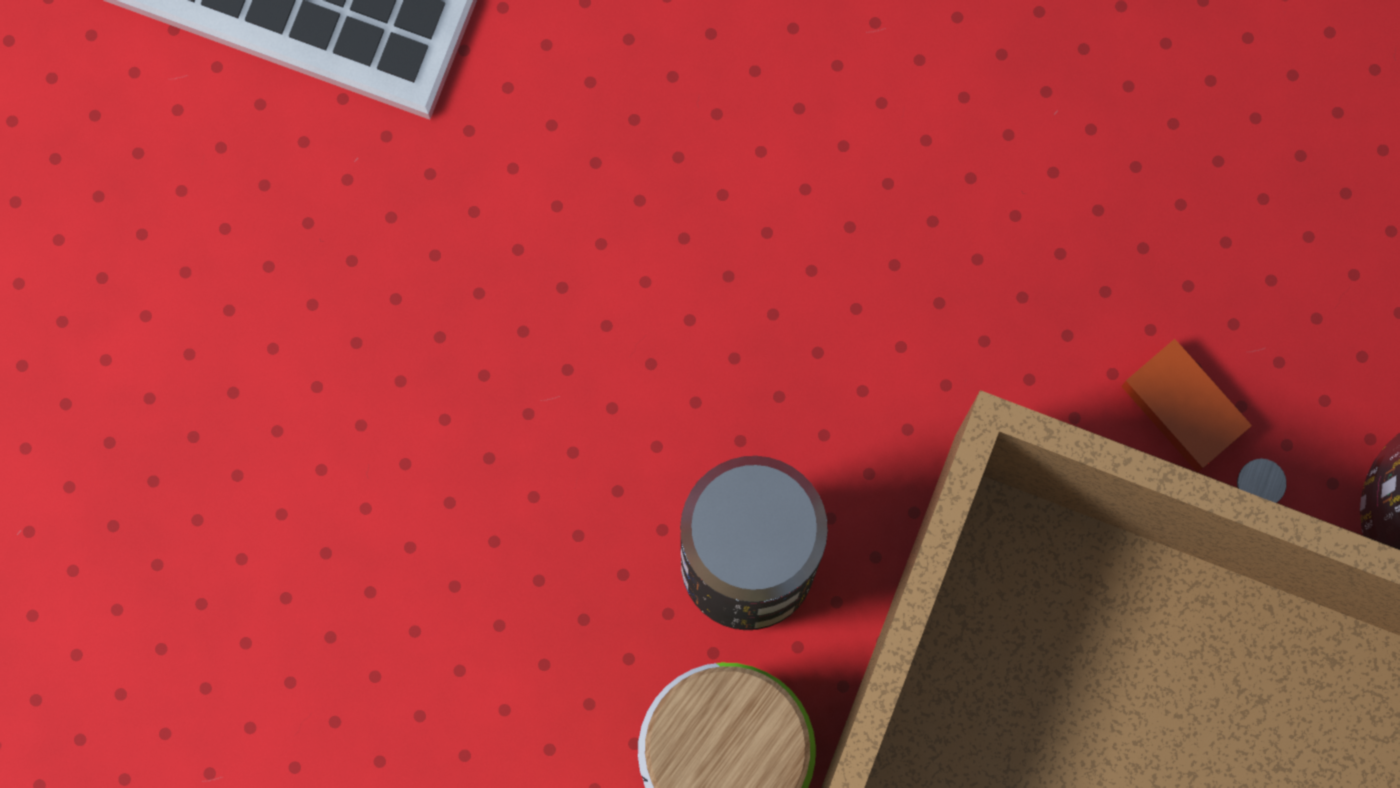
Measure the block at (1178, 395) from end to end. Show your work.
Actual size: about 4.5 cm
Edges: (1148, 362), (1224, 448)
Size in pixels = sqrt((1224 - 1148)^2 + (448 - 362)^2) = 115 px
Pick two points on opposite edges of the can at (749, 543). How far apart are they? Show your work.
Actual size: about 5.2 cm
Edges: (681, 543), (825, 543)
Size in pixels = 825 - 681 = 144 px
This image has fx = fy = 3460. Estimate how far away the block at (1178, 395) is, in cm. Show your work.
Distance = focal length * actual size / size in pixels = 3460 * 4.5 / 115 = 135.4 cm
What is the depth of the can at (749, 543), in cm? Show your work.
Distance = focal length * actual size / size in pixels = 3460 * 5.2 / 144 = 124.9 cm
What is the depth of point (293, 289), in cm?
139.2
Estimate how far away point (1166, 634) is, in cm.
137.0
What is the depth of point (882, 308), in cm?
139.2
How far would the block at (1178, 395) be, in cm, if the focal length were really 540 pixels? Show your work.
Distance = focal length * actual size / size in pixels = 540 * 4.5 / 115 = 21.1 cm
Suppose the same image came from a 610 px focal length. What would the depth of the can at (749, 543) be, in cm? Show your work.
Distance = focal length * actual size / size in pixels = 610 * 5.2 / 144 = 22.0 cm
